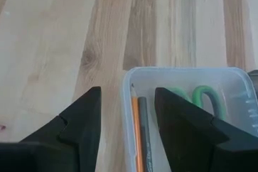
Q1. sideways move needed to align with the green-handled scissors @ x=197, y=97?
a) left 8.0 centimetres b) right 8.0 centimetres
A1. b

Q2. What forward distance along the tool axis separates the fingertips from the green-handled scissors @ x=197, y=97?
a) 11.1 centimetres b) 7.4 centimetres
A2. a

